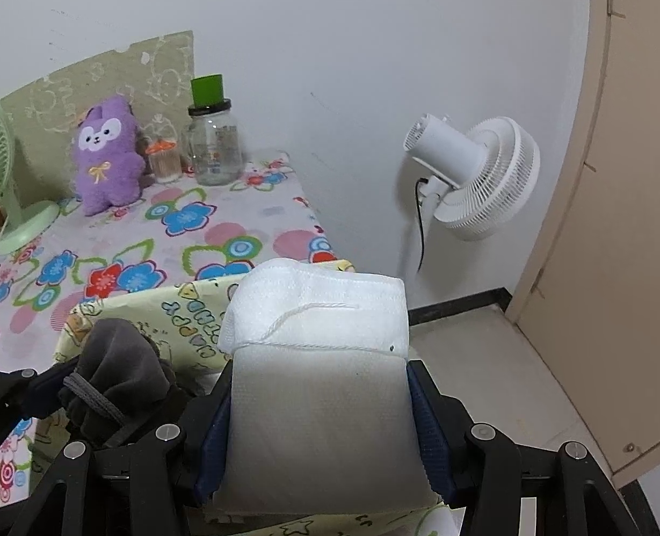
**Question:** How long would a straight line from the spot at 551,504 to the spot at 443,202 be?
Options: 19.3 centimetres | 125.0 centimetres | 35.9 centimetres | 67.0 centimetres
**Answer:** 67.0 centimetres

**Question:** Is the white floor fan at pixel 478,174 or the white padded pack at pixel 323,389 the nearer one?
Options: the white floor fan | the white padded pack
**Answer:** the white padded pack

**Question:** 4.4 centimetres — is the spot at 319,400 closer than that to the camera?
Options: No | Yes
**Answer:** No

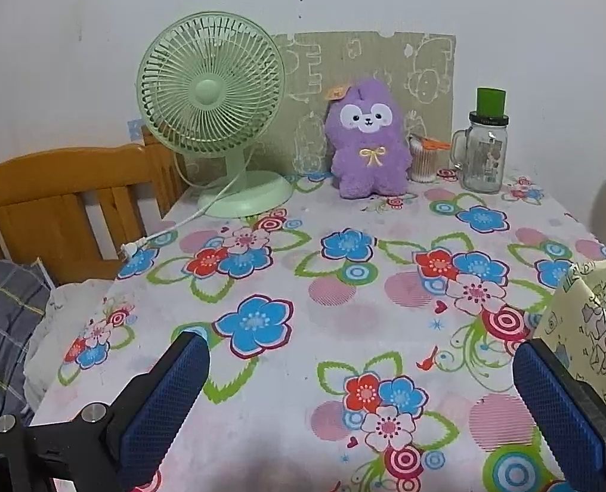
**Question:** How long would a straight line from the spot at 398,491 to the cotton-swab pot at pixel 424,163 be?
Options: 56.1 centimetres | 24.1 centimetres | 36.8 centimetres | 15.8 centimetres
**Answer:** 56.1 centimetres

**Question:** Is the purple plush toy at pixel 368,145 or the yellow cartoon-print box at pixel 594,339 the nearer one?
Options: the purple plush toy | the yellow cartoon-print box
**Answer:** the yellow cartoon-print box

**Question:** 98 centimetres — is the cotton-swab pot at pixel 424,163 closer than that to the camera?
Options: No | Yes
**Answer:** Yes

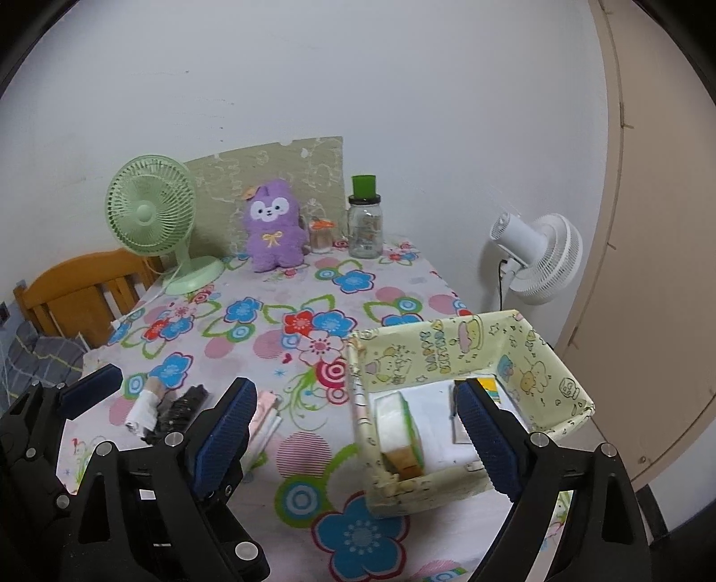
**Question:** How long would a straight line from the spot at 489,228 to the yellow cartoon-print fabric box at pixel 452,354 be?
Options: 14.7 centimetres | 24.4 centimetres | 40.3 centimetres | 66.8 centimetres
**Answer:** 66.8 centimetres

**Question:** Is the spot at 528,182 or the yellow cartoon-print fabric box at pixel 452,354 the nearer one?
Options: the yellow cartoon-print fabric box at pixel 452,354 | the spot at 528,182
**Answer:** the yellow cartoon-print fabric box at pixel 452,354

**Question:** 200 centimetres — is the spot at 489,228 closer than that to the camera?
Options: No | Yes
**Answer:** Yes

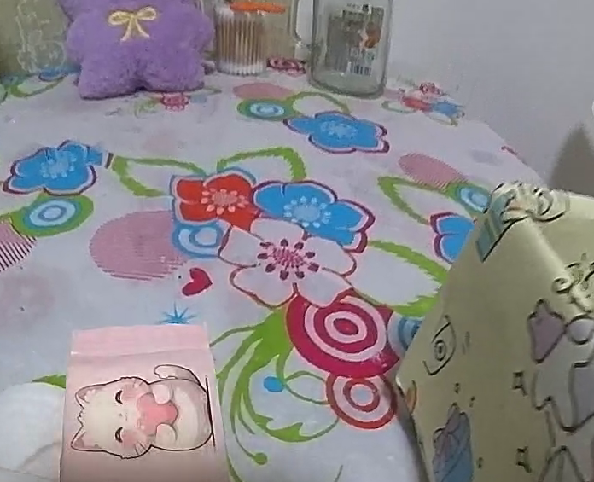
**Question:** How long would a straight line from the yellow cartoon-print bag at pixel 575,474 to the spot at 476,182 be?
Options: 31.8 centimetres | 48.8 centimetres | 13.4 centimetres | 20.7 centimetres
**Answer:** 31.8 centimetres

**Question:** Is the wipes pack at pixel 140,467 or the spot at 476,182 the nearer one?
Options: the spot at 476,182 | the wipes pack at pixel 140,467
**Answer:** the wipes pack at pixel 140,467

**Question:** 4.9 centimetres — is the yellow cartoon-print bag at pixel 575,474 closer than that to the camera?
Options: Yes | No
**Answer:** No

